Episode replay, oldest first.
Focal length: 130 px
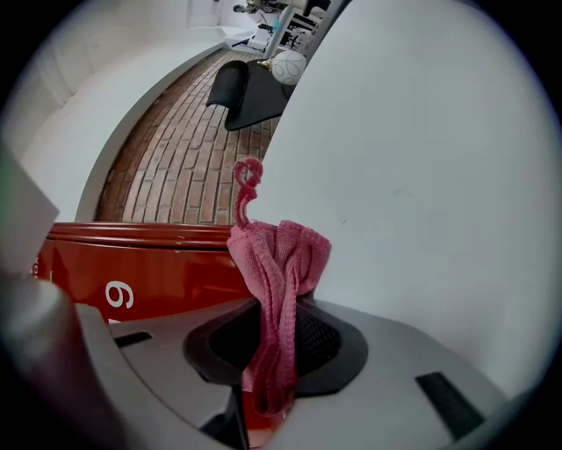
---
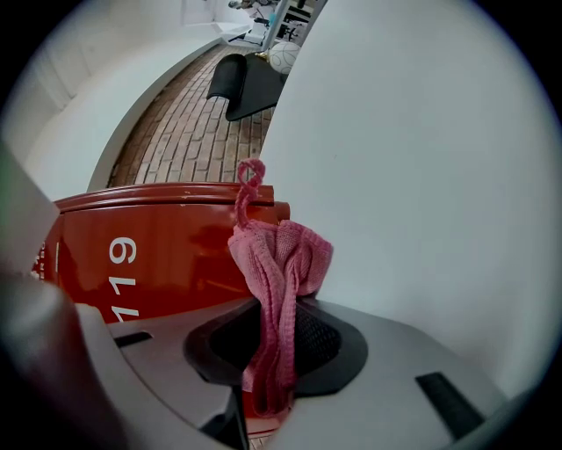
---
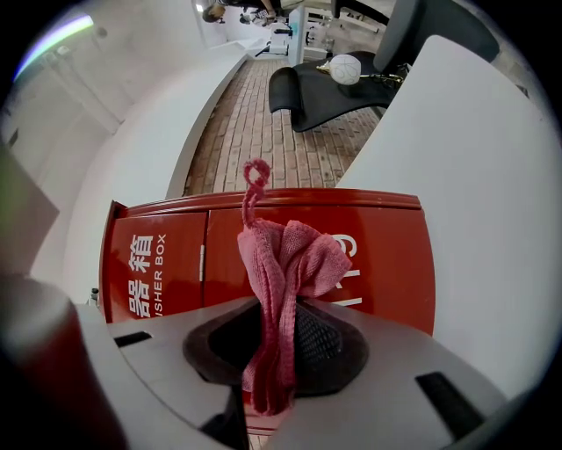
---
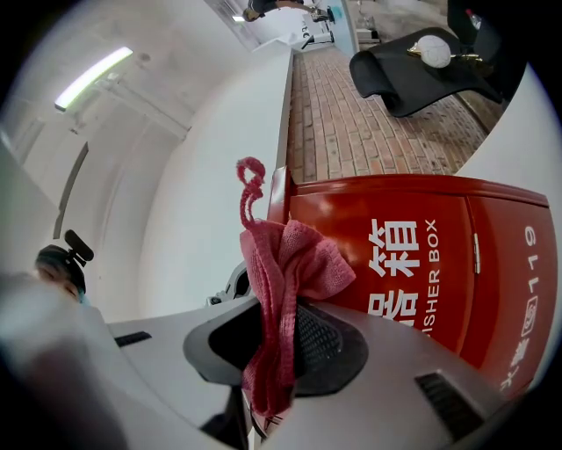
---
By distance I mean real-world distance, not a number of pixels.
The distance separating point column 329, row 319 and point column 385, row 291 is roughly 5.9 centimetres.
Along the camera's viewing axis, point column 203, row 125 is 109.4 centimetres out.
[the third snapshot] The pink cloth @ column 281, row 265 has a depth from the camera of 10.0 centimetres.
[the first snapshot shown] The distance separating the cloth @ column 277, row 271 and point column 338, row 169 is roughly 8.7 centimetres.
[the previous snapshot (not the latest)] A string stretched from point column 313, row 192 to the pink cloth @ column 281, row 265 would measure 8.8 centimetres.
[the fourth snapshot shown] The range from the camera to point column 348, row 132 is 54.4 centimetres.
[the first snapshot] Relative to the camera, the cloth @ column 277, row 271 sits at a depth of 9.7 centimetres.
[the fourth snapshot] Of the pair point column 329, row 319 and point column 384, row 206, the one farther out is point column 384, row 206.
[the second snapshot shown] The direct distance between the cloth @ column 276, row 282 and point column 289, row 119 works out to 20.4 centimetres.
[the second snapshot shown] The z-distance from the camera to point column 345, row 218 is 7.8 centimetres.
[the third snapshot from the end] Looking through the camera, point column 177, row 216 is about 10.3 centimetres away.
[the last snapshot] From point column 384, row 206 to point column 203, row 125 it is 175.0 centimetres.
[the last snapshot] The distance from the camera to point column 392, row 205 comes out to 9.4 centimetres.
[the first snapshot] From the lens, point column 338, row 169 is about 8.5 centimetres away.
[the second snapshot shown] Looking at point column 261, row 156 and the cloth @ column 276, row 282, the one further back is point column 261, row 156.
